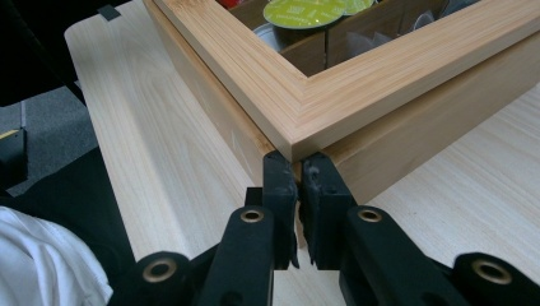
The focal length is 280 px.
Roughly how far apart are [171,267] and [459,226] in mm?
174

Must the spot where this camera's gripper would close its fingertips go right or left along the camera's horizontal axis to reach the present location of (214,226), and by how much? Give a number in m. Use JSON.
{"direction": "left", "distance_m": 0.046}

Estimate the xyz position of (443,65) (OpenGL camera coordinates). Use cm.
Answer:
(5.9, 3.0, -9.4)

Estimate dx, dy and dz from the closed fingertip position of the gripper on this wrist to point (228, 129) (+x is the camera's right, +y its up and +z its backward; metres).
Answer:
(-0.035, 0.021, -0.066)

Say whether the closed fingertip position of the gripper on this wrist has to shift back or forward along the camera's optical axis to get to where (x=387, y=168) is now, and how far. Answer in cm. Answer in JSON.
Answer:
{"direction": "forward", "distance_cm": 4.3}

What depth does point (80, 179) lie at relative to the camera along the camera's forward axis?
12.78 inches

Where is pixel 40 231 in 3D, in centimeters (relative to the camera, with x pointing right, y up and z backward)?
(-19.2, -6.6, -23.0)

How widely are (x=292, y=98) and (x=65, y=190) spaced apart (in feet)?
1.104

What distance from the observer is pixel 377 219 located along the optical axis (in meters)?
0.068

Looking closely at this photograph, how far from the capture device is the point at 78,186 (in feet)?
1.041

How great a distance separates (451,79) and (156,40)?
324mm

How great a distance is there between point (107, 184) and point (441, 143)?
0.330 meters

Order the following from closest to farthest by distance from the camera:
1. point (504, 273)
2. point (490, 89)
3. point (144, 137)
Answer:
1. point (504, 273)
2. point (490, 89)
3. point (144, 137)

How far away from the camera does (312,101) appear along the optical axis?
0.089 metres

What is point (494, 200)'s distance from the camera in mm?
171

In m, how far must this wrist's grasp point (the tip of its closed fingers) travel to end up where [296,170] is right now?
0.022

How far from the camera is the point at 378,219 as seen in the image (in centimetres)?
6.8

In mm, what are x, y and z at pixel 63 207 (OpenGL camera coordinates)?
(-227, -60, -302)

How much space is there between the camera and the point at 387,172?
0.531 ft

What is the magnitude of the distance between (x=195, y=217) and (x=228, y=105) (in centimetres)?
9.6

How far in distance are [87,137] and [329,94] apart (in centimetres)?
142.8

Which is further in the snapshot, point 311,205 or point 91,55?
point 91,55

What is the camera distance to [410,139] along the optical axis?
0.442ft

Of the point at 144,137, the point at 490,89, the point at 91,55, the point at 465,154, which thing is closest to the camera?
the point at 490,89

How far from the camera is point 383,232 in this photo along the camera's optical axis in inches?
2.49

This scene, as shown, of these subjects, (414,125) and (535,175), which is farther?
(535,175)

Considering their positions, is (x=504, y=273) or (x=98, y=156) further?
(x=98, y=156)
